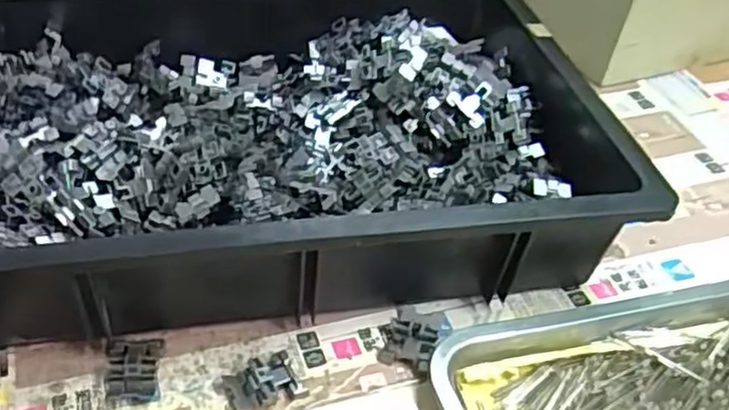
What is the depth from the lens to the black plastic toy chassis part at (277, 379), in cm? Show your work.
Edges: (242, 387), (295, 374)
Actual size across the view ≈ 3.2 cm
Size in the image = √((295 - 242)² + (387 - 374)²) = 55 px
Focal length ≈ 710 px
Depth = focal length × actual size / size in the image = 710 × 3.2 / 55 = 41.3 cm
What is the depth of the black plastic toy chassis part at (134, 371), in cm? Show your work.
Edges: (134, 338), (134, 404)
Actual size across the view ≈ 3.9 cm
Size in the image = 404 - 338 = 66 px
Depth = focal length × actual size / size in the image = 710 × 3.9 / 66 = 42.0 cm
